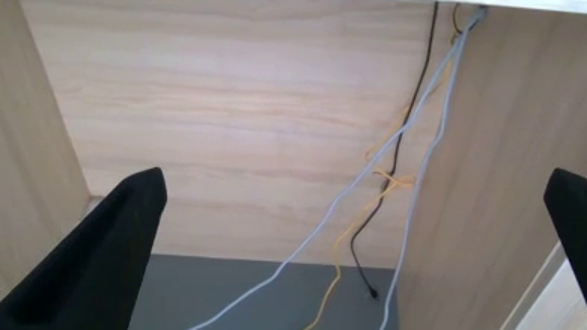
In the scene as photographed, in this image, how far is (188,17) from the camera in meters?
0.875

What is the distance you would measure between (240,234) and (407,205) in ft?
1.327

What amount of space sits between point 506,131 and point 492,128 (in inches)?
1.73

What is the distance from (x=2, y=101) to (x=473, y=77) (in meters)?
0.736

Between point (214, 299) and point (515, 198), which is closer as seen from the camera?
point (515, 198)

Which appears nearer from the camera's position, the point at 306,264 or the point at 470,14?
the point at 470,14

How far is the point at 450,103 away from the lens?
0.886m

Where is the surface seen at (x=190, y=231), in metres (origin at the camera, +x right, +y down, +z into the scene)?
(-0.243, 0.162, 1.238)

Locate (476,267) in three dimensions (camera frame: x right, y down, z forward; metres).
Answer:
(0.261, 0.146, 0.705)

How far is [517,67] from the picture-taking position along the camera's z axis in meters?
0.631

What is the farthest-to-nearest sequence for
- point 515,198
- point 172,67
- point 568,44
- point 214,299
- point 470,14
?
point 214,299 > point 172,67 > point 470,14 > point 515,198 > point 568,44

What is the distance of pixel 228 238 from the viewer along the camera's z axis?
4.086 feet

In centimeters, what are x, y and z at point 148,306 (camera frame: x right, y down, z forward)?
(-33.6, 33.3, 119.9)

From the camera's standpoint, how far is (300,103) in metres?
0.969

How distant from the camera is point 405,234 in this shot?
1.147m

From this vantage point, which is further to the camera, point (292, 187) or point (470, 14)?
point (292, 187)

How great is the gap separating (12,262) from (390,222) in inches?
29.21

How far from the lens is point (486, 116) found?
719 mm

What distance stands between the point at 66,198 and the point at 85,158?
0.307 ft

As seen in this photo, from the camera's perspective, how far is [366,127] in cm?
99.1

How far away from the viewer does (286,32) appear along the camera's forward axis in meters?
0.876

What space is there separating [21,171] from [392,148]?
665 millimetres

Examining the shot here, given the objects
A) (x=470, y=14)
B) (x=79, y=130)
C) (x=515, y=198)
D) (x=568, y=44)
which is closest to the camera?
(x=568, y=44)
